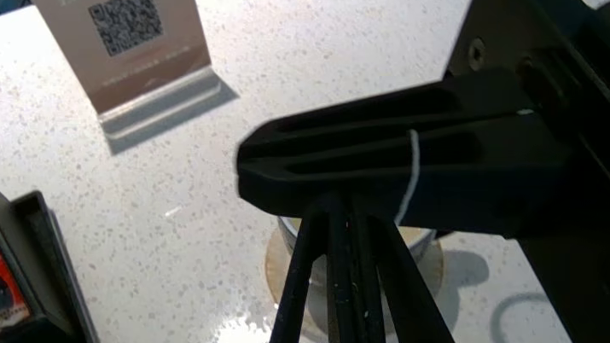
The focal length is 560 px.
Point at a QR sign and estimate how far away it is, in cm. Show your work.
Location: (124, 16)
Edges: (97, 33), (156, 9)
Apparent size = √((156 - 97)² + (33 - 9)²) = 64 px
True size ≈ 4.4 cm
Distance = focal length × true size / apparent size = 560 × 4.4 / 64 = 38.5 cm
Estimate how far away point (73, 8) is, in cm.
35.9
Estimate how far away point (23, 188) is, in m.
0.424
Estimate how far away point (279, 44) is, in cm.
48.6
